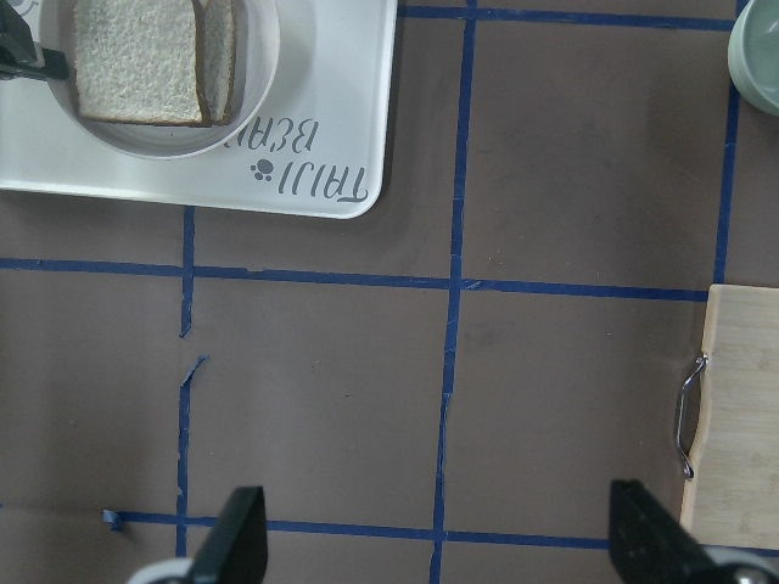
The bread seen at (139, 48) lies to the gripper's left.
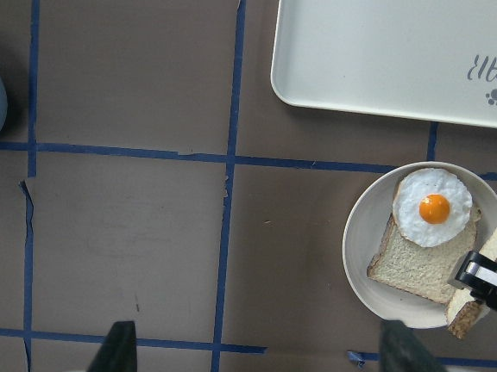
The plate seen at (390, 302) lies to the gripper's right.
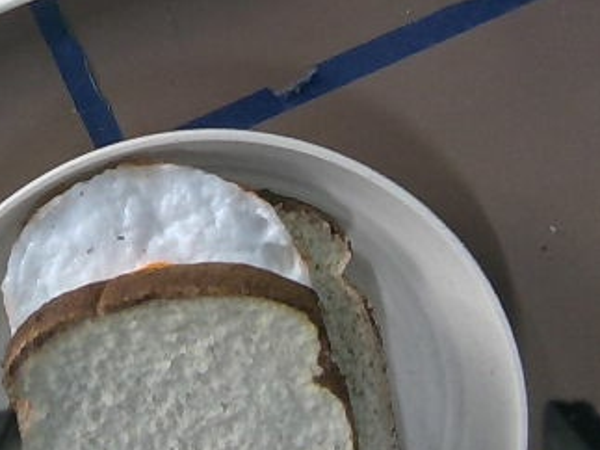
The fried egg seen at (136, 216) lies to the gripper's left.
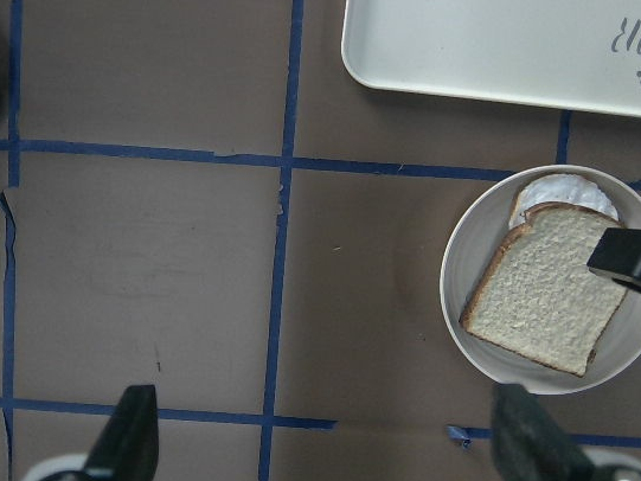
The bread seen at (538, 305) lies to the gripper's right.
